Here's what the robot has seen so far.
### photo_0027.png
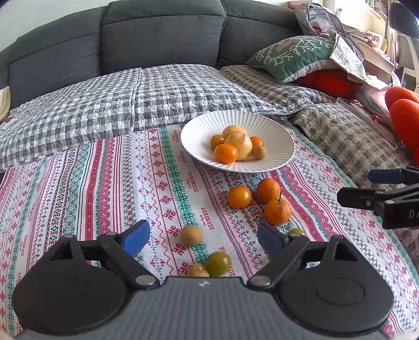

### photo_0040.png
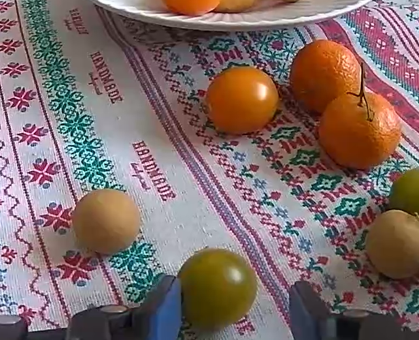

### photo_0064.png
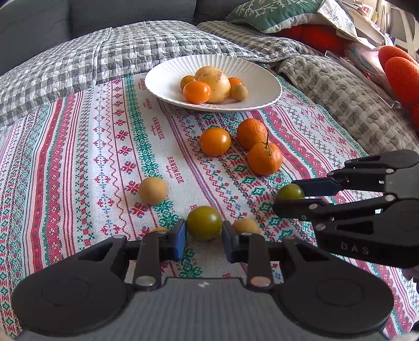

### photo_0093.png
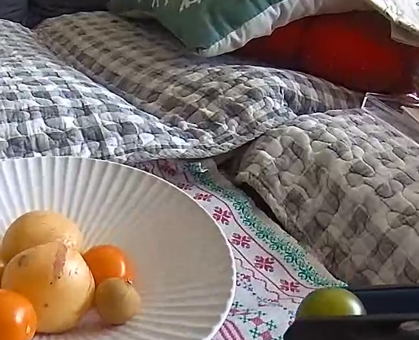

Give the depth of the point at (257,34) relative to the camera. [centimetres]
55.6 cm.
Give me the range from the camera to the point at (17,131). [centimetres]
37.3 cm.
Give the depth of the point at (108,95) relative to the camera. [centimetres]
47.2 cm.
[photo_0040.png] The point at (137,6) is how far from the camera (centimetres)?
26.2 cm.
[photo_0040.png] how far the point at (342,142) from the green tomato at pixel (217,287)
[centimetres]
9.4 cm.
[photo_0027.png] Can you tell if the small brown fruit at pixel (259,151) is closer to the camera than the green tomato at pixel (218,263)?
No.
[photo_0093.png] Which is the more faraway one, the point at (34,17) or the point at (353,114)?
The point at (34,17).
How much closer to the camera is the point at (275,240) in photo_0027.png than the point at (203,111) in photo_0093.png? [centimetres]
37.1 cm.
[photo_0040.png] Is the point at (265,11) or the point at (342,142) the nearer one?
The point at (342,142).
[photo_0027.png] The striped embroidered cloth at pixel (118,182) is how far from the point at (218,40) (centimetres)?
84.1 cm.
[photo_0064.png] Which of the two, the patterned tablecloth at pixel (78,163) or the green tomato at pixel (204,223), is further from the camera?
The patterned tablecloth.
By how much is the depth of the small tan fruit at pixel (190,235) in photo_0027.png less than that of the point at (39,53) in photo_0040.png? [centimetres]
5.7 cm.
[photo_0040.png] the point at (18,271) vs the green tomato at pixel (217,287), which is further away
The point at (18,271).
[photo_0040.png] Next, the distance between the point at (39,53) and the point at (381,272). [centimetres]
23.1 cm.
